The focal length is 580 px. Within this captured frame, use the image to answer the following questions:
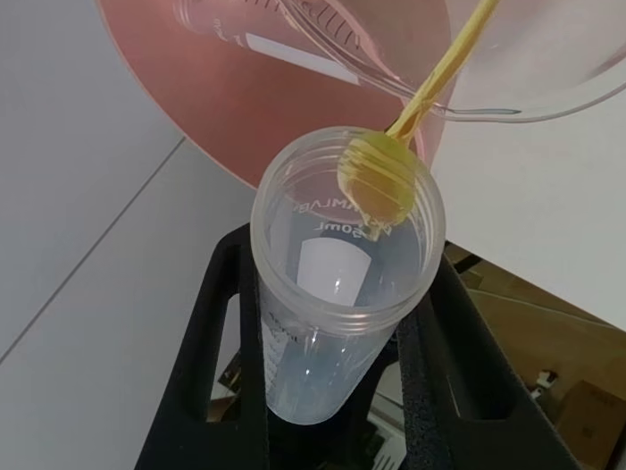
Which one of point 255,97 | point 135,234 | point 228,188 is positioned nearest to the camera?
point 255,97

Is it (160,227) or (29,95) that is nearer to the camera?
(29,95)

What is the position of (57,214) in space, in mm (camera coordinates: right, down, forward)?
(-165, -13, 362)

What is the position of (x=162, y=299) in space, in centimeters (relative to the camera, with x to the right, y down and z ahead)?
(-14.2, 6.1, 52.9)

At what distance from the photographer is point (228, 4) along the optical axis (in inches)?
9.20

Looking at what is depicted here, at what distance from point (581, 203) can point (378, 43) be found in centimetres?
17.4

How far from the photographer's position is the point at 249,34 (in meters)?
0.235

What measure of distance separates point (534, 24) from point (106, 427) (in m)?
0.498

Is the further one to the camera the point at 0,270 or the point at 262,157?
the point at 0,270

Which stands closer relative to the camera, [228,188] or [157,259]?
[157,259]

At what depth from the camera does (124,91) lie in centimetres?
36.6

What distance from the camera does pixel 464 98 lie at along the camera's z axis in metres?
0.284

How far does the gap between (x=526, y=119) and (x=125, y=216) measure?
0.948 feet

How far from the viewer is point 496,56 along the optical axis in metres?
0.253

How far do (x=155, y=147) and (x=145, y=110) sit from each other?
37mm

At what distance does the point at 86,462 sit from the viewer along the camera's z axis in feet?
1.742

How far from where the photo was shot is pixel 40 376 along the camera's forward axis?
1.372ft

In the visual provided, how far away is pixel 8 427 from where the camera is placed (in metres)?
0.410

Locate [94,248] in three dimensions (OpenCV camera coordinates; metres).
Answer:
(-0.160, 0.010, 0.411)

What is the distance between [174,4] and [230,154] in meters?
0.074

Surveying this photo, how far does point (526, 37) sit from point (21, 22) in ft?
0.765

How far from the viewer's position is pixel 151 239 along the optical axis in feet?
1.539

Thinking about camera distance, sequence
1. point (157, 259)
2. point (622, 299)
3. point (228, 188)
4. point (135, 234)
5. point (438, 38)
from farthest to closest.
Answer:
point (228, 188), point (157, 259), point (135, 234), point (622, 299), point (438, 38)
